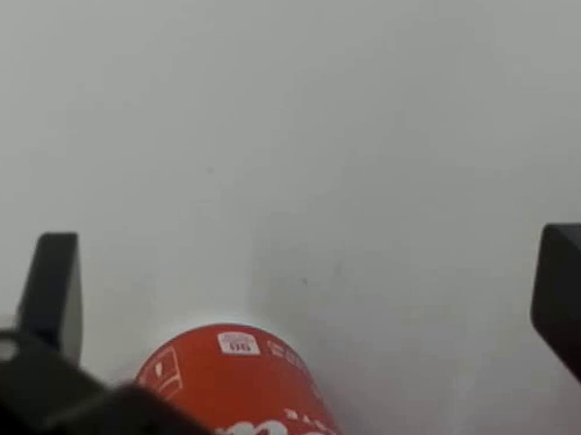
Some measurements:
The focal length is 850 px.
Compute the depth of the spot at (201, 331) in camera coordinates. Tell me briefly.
Looks like 25.1 cm.
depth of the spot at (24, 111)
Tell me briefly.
The spot at (24, 111) sits about 22.2 cm away.
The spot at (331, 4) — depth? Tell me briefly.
It's roughly 23.2 cm from the lens.
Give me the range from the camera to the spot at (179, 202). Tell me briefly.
It's about 24.0 cm away.
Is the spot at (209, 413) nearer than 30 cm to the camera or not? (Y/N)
Y
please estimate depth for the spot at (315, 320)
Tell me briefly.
The depth is 26.2 cm.
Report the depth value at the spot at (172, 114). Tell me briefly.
Its depth is about 23.2 cm.
